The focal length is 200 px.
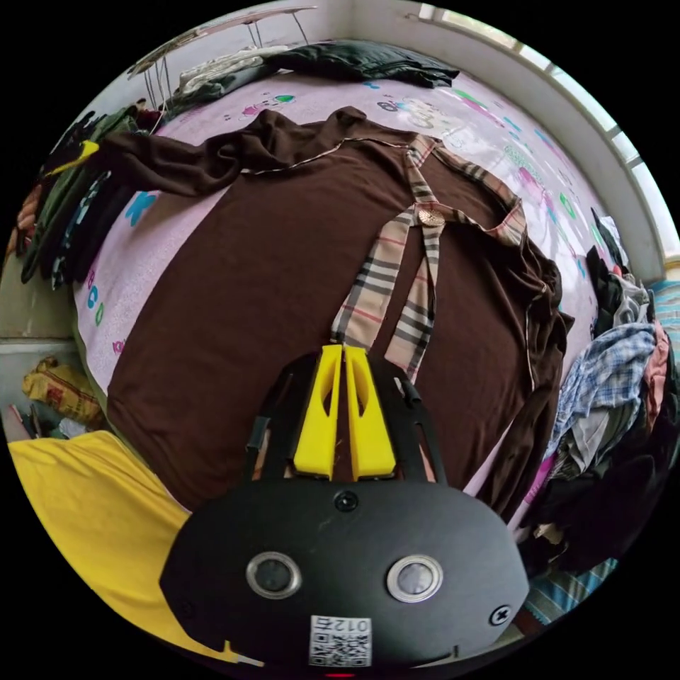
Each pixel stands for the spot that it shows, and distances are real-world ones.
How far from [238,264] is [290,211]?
0.104 m

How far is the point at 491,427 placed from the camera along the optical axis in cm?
24.7

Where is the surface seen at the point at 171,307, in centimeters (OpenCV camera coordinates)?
(-25.5, -5.9, 22.8)

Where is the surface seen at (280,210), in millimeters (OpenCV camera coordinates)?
(-87, -194, 236)

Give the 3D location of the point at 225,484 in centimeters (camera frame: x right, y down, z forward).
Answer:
(-17.1, 20.2, 22.1)

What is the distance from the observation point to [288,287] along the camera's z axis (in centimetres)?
23.5

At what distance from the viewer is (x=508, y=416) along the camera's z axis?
24.7 centimetres

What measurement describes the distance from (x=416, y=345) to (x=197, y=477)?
1.238ft

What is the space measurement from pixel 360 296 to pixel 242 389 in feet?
0.603

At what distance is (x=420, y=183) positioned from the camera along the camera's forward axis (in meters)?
0.234

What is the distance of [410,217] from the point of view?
235 mm

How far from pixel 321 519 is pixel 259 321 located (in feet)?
0.748

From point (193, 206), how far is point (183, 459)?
1.368 feet

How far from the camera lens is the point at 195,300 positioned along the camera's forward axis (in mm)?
230

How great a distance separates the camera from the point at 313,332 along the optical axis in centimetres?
23.3

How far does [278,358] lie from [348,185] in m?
0.271

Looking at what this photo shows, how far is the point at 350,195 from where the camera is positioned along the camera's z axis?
0.789 ft

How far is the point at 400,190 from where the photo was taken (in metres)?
0.244
